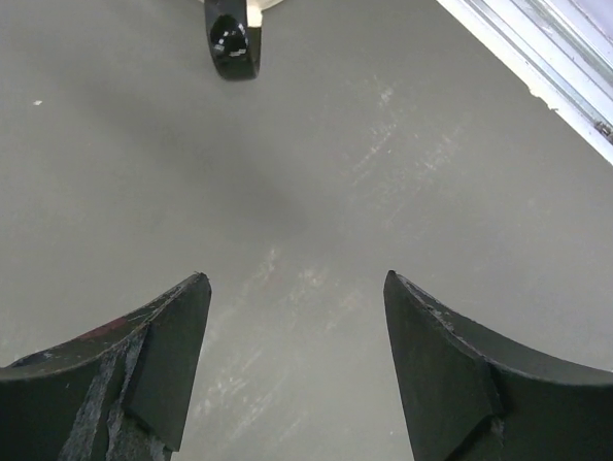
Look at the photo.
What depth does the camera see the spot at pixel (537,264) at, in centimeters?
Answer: The camera is 25.1 cm from the spot at pixel (537,264).
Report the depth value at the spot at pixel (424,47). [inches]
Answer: About 8.5 in.
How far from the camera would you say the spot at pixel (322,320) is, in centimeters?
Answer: 25.4 cm.
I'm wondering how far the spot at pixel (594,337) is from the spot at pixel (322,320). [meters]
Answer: 0.183 m or so.
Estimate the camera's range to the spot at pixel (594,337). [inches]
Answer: The camera is 10.5 in from the spot at pixel (594,337).
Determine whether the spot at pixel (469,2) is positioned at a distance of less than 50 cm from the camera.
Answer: Yes.
